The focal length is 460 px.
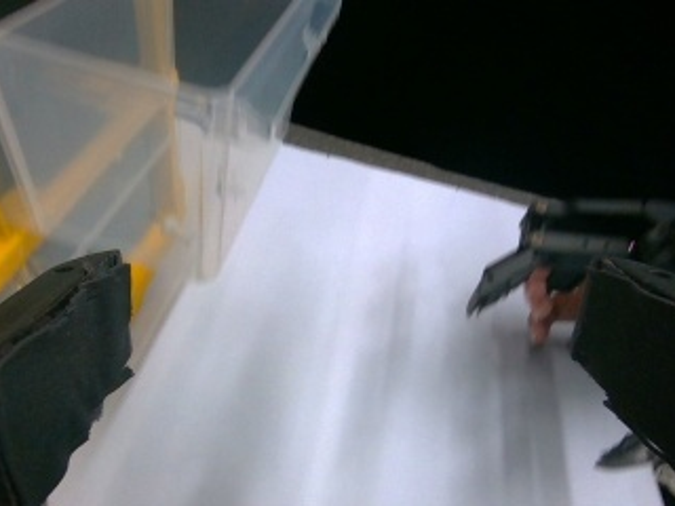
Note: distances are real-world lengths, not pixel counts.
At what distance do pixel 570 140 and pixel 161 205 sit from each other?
1301 millimetres

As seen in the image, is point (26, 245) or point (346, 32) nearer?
point (26, 245)

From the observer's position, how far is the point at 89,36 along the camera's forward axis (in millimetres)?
157

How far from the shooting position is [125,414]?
9.63 inches

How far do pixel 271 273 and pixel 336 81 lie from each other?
995 millimetres

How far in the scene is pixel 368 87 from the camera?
1.206m

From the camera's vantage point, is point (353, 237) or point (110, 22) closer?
point (110, 22)

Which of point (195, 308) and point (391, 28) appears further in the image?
point (391, 28)

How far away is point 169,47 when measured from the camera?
223 mm

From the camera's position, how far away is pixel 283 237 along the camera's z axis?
357mm

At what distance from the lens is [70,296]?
2.75 inches

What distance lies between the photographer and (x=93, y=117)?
12.2 centimetres

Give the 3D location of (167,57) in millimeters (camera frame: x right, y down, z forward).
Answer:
(-85, -97, 223)

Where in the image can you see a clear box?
(245,117)

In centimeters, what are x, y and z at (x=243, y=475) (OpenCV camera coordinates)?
(-5.0, 11.8, 23.9)

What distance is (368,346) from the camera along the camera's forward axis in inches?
12.07

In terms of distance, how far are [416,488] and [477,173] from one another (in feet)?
3.978

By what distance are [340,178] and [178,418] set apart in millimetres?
249
